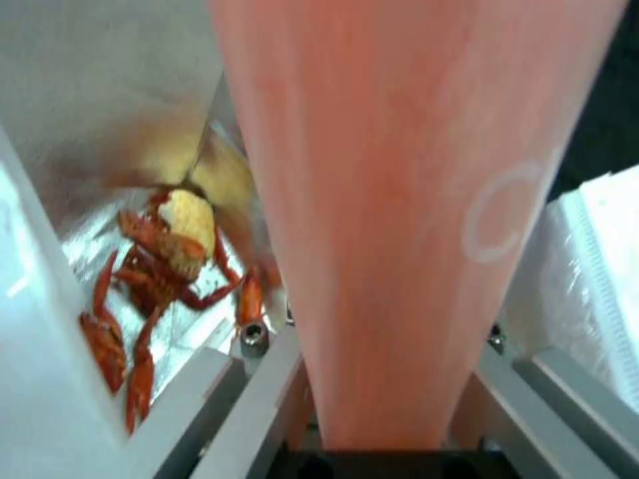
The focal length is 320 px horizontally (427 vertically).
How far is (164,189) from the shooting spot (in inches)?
16.09

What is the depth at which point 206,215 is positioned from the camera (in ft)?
1.368

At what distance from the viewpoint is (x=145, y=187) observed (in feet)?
1.277
